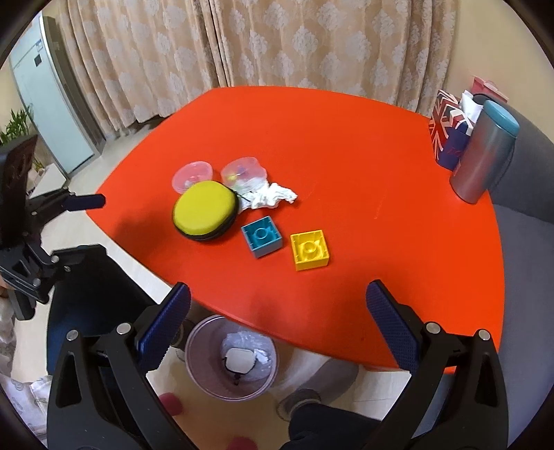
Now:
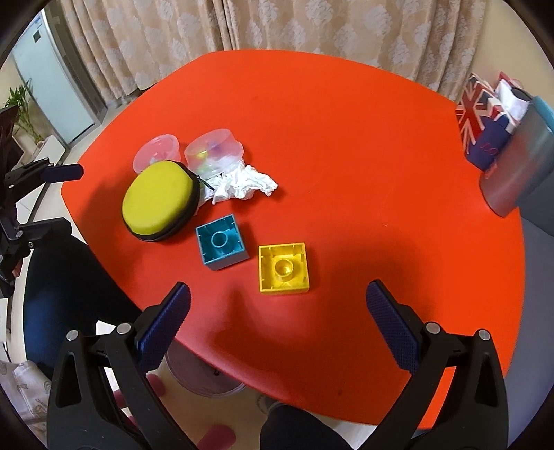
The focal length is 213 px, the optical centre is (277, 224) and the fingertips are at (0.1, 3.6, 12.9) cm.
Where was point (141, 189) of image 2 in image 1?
[190, 202]
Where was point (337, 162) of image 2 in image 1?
[337, 177]
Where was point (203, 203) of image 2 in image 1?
[242, 211]
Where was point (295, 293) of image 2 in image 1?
[318, 266]
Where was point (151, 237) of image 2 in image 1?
[206, 236]
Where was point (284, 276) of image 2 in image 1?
[310, 253]
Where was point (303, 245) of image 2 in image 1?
[321, 231]
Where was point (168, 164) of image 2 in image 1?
[211, 183]
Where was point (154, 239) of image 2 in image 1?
[209, 237]
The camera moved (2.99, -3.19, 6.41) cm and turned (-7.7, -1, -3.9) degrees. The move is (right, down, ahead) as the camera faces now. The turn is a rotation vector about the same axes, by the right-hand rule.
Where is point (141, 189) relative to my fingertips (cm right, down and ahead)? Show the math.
Match in image 1: (190, 202)
Lens distortion: too large to triangulate
Depth by eye ≈ 16.1 cm
Right of the camera ≈ -12.2 cm
Down from the camera ≈ -3.1 cm
From the fingertips = (right, down, depth) − fingertips = (-12.2, -3.1, 16.1) − (0.1, 3.6, 12.9) = (-12.3, -6.7, 3.2) cm
Would the fingertips close on that exact spot? no
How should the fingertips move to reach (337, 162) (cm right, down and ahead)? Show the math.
Match in image 1: (337, 177)
Lens distortion: too large to triangulate
Depth by eye ≈ 20.1 cm
Right of the camera ≈ 6.1 cm
Down from the camera ≈ -6.2 cm
From the fingertips = (right, down, depth) − fingertips = (6.1, -6.2, 20.1) − (0.1, 3.6, 12.9) = (6.0, -9.8, 7.2) cm
Would the fingertips close on that exact spot? no
